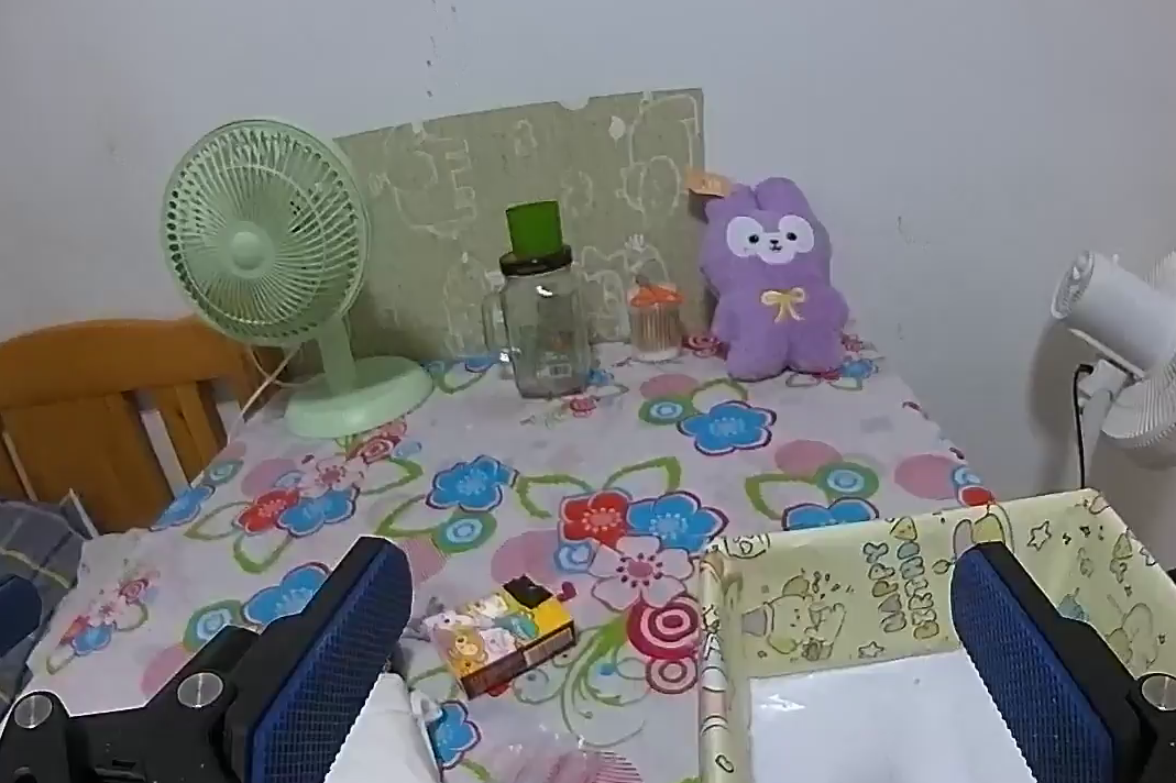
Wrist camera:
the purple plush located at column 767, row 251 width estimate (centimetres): 11.9
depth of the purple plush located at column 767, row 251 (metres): 0.671
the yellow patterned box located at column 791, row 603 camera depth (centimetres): 29.3
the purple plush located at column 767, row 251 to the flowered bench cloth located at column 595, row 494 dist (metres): 0.308
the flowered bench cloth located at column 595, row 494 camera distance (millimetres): 504
